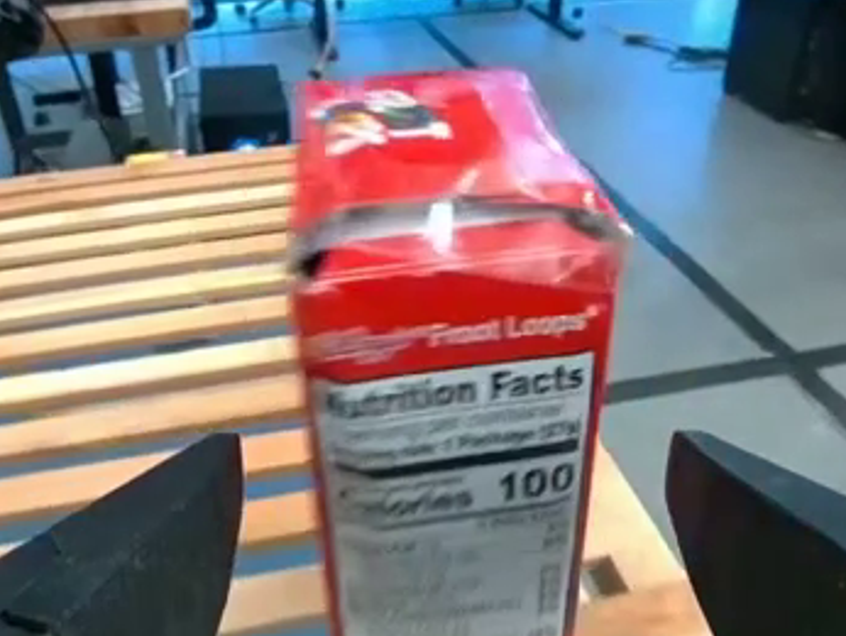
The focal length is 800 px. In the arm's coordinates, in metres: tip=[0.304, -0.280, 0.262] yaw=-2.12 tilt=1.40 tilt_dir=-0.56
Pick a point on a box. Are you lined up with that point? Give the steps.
Box: at (453, 397)
Going straight down, the gripper lands at: (473, 474)
Error right in the image ~ -0.004 m
Error up in the image ~ -0.006 m (measured parallel to the ground, though from here the point appears above the landing spot)
Image right, in the arm's axes = (cos(yaw), sin(yaw)) = (cos(-2.12), sin(-2.12)) = (-0.522, -0.853)
Image up, in the arm's axes = (-sin(yaw), cos(yaw)) = (0.853, -0.522)
Move = error right * image right + error up * image up = -0.004 * (-0.522, -0.853) + (-0.006) * (0.853, -0.522) = (-0.003, 0.007) m
Goal = tip + move = (0.304, -0.280) + (-0.003, 0.007) = (0.301, -0.273) m
Distance to move = sqrt((-0.003)**2 + 0.007**2) = 0.008 m
Lined up (within 0.02 m)? 0.008 < 0.02, so yes
